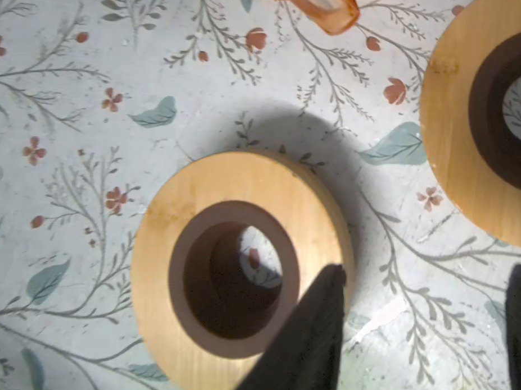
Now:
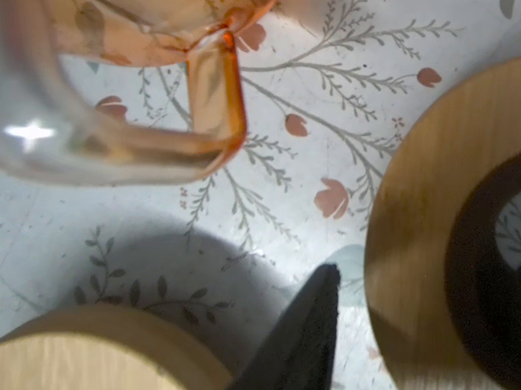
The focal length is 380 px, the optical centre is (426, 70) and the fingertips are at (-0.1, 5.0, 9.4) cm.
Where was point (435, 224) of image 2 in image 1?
[463, 79]
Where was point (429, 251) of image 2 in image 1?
[459, 96]
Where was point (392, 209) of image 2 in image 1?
[436, 72]
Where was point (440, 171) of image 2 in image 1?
[465, 48]
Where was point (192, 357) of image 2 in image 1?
[311, 177]
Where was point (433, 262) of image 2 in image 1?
[461, 104]
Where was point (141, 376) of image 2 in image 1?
[283, 178]
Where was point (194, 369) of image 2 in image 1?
[314, 183]
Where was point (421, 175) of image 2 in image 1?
[454, 50]
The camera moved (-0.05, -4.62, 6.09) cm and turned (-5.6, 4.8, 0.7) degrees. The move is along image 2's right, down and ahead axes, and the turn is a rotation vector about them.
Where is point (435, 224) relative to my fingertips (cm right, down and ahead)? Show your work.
In image 1: (463, 79)
Lens distortion: small
Without the rotation = (463, 79) rotated by (5.6, -4.8, -0.7) degrees = (431, 42)
Disparity in y = 42 - 224 = -182 px
Pixels from centre = 42 - 70 = -28 px
Depth = (focal length * move down - pixels from centre * move ahead) / disparity = (380 * (-4.62) - (-28) * 6.09) / (-182) = (-1755.6 - (-170.52)) / (-182) = -1585.08 / (-182) = 8.7 cm
Right of the camera ~ 0.2 cm
Down from the camera ~ 3.3 cm
Offset = (right, down, depth) - fingertips = (0.2, 3.3, 8.7) - (-0.1, 5.0, 9.4) = (0.3, -1.7, -0.7) cm
Between the fingers? no
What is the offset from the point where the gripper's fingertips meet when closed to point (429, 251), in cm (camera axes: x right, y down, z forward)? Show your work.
In image 1: (459, 96)
Lens distortion: small
Without the rotation = (459, 96) rotated by (5.6, -4.8, -0.7) degrees = (427, 59)
Disparity in y = 59 - 251 = -192 px
Pixels from centre = 59 - 70 = -11 px
Depth = (focal length * move down - pixels from centre * move ahead) / disparity = (380 * (-4.62) - (-11) * 6.09) / (-192) = (-1755.6 - (-66.99)) / (-192) = -1688.61 / (-192) = 8.8 cm
Right of the camera ~ 0.1 cm
Down from the camera ~ 4.0 cm
Offset = (right, down, depth) - fingertips = (0.1, 4.0, 8.8) - (-0.1, 5.0, 9.4) = (0.2, -1.0, -0.6) cm
Between the fingers? maybe
